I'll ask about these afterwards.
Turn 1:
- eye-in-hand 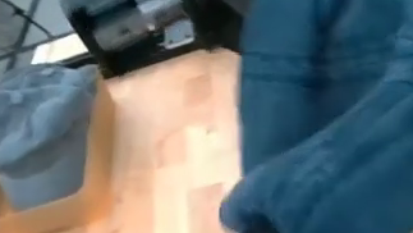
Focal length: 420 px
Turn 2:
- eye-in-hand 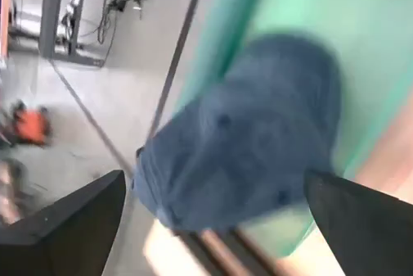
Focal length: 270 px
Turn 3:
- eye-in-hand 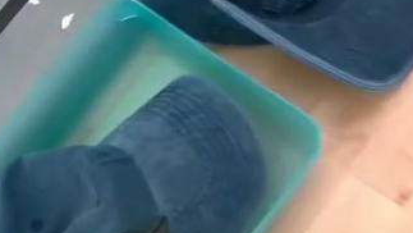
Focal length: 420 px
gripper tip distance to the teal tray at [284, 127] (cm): 16.8
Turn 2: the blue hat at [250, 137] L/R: right
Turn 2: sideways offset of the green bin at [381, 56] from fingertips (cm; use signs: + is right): 14.6
